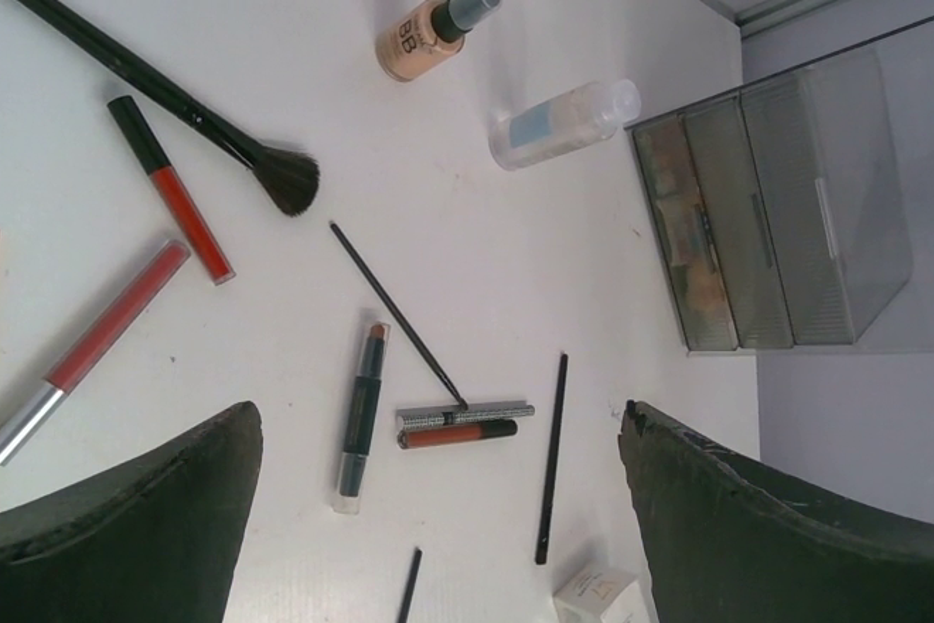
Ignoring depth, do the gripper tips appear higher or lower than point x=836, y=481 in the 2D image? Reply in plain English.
The gripper tips are higher in the 2D image.

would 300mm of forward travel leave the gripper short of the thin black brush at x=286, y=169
no

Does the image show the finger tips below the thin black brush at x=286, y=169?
Yes.

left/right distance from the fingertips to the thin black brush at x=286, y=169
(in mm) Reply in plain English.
From here, 91mm to the left.

